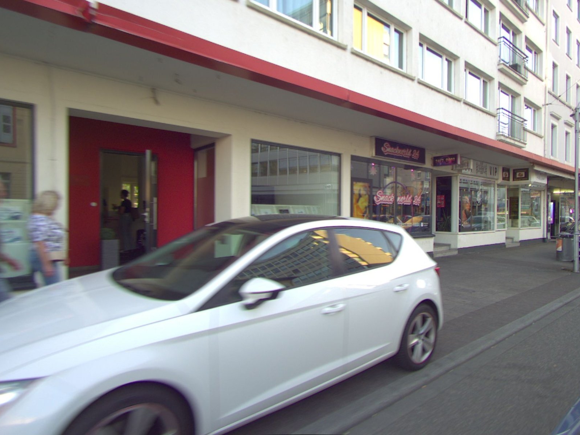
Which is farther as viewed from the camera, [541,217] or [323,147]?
[541,217]

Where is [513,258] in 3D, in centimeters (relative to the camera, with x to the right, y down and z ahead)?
(719, 126, 1127)

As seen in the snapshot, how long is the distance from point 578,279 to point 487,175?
6.61m

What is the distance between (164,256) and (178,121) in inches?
152

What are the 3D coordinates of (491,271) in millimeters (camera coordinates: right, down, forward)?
(5068, 1303, 8861)

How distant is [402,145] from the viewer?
1004 cm

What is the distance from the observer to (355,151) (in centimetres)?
898

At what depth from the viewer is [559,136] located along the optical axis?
1961cm

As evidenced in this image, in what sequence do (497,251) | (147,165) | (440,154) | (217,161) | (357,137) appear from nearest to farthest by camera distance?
(217,161) < (147,165) < (357,137) < (440,154) < (497,251)

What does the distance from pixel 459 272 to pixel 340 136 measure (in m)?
4.33

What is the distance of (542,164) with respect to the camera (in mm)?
13795

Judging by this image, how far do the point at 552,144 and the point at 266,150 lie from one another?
1660 centimetres

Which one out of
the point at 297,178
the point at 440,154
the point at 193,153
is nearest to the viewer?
the point at 193,153

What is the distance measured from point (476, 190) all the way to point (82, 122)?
14.2m

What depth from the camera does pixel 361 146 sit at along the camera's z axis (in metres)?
9.10

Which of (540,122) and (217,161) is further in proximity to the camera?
(540,122)

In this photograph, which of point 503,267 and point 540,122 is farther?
point 540,122

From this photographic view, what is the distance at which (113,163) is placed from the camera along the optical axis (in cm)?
1456

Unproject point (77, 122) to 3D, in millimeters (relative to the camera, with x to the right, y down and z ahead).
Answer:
(-4040, -1735, 7006)

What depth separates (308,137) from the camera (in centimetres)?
798

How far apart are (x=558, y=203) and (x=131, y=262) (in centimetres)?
2499

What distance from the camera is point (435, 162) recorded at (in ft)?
36.6

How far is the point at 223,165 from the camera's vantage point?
282 inches
